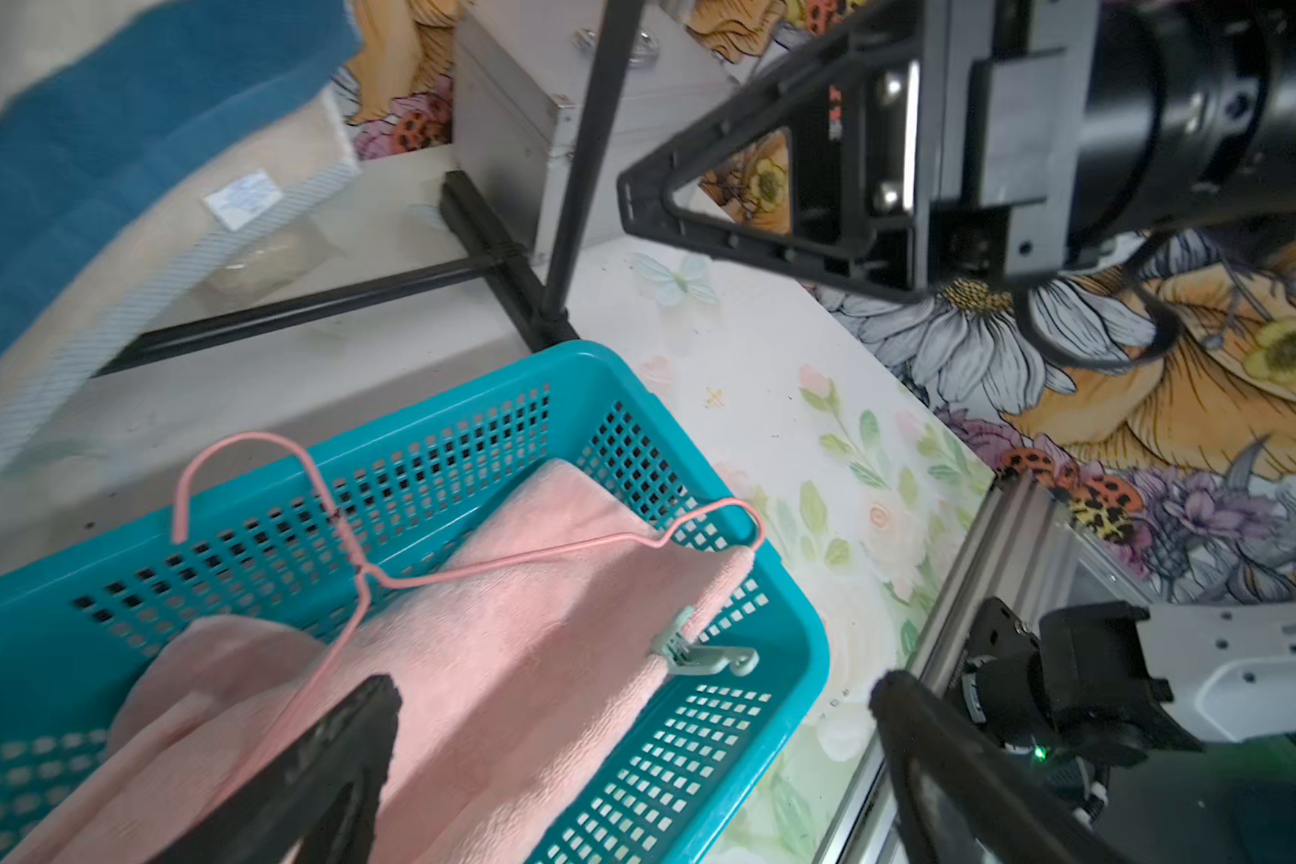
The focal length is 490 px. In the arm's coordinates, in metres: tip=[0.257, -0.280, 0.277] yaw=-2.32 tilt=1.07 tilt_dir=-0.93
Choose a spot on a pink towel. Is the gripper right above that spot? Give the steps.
Pink towel: at (520, 663)
Where the gripper would land: (525, 739)
Offset right in the image ≈ -0.005 m
Offset up in the image ≈ 0.036 m
Image right, in the arm's axes = (cos(yaw), sin(yaw)) = (cos(-2.32), sin(-2.32)) = (-0.681, -0.732)
Image up, in the arm's axes = (-sin(yaw), cos(yaw)) = (0.732, -0.681)
Move = offset right × image right + offset up × image up = -0.005 × (-0.681, -0.732) + 0.036 × (0.732, -0.681) = (0.030, -0.021) m
Target = tip + move = (0.257, -0.280) + (0.030, -0.021) = (0.287, -0.301) m
Length of the move = √(0.030² + (-0.021)²) = 0.037 m
Lined up (within 0.02 m)? 0.037 ≥ 0.02, so no
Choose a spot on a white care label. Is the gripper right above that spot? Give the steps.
White care label: at (251, 193)
Where the gripper would land: (525, 739)
Offset right in the image ≈ -0.193 m
Offset up in the image ≈ 0.246 m
Image right, in the arm's axes = (cos(yaw), sin(yaw)) = (cos(-2.32), sin(-2.32)) = (-0.681, -0.732)
Image up, in the arm's axes = (-sin(yaw), cos(yaw)) = (0.732, -0.681)
Move = offset right × image right + offset up × image up = -0.193 × (-0.681, -0.732) + 0.246 × (0.732, -0.681) = (0.312, -0.026) m
Target = tip + move = (0.257, -0.280) + (0.312, -0.026) = (0.569, -0.306) m
Length of the move = √(0.312² + (-0.026)²) = 0.313 m
Lined up (within 0.02 m)? 0.313 ≥ 0.02, so no
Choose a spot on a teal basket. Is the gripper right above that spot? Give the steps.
Teal basket: at (66, 627)
Where the gripper would land: (525, 739)
Offset right in the image ≈ -0.200 m
Offset up in the image ≈ 0.036 m
Image right, in the arm's axes = (cos(yaw), sin(yaw)) = (cos(-2.32), sin(-2.32)) = (-0.681, -0.732)
Image up, in the arm's axes = (-sin(yaw), cos(yaw)) = (0.732, -0.681)
Move = offset right × image right + offset up × image up = -0.200 × (-0.681, -0.732) + 0.036 × (0.732, -0.681) = (0.163, 0.122) m
Target = tip + move = (0.257, -0.280) + (0.163, 0.122) = (0.420, -0.158) m
Length of the move = √(0.163² + 0.122²) = 0.204 m
Lined up (within 0.02 m)? 0.204 ≥ 0.02, so no
